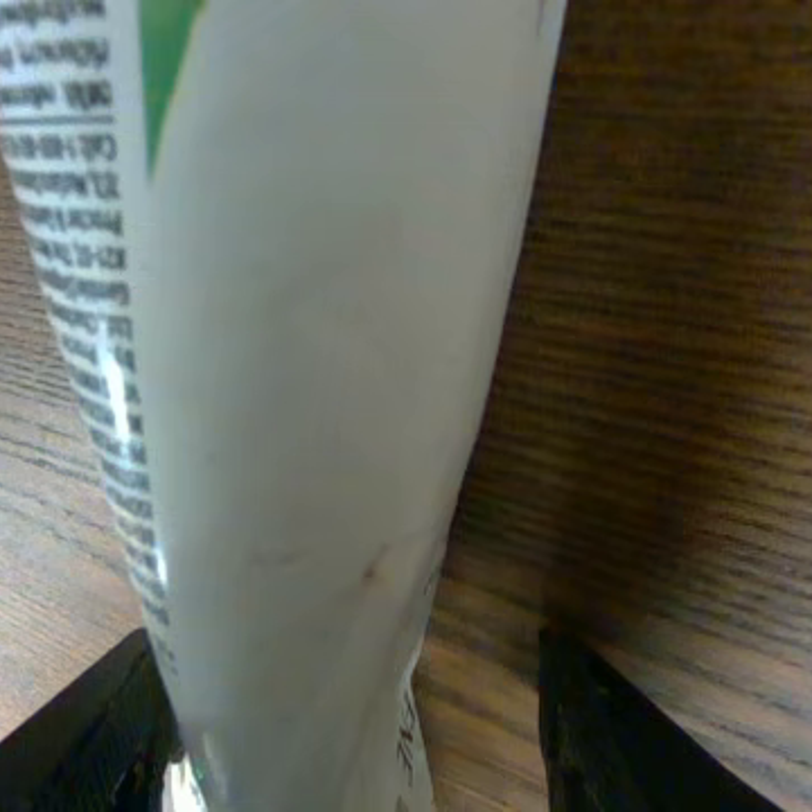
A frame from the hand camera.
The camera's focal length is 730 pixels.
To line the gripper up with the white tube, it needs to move 0.2 inches to the left.
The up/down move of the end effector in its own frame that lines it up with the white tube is 2.6 inches up.
